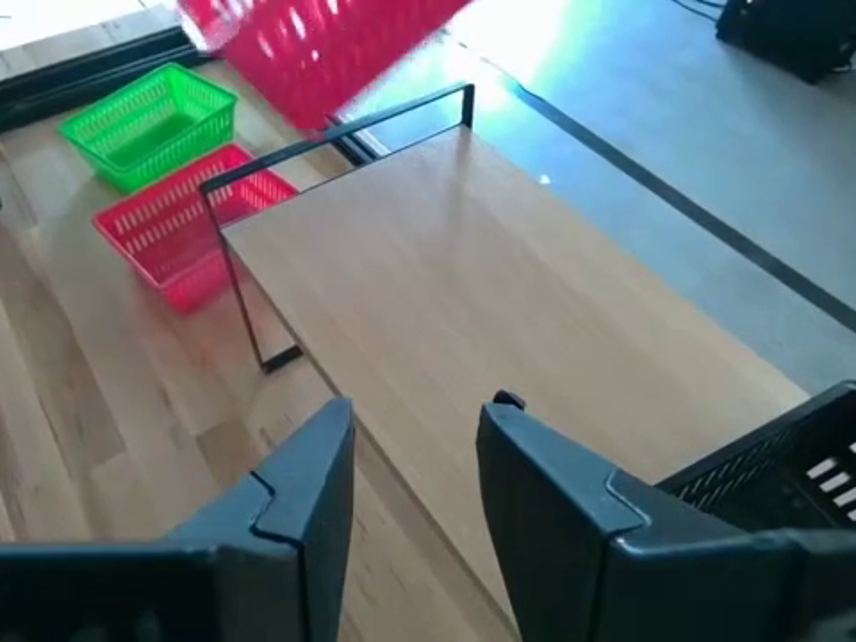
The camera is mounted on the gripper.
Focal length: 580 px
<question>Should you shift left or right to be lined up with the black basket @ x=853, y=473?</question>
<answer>right</answer>
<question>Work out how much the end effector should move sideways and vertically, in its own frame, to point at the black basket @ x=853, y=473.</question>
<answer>0.191 m right, 0.085 m down</answer>
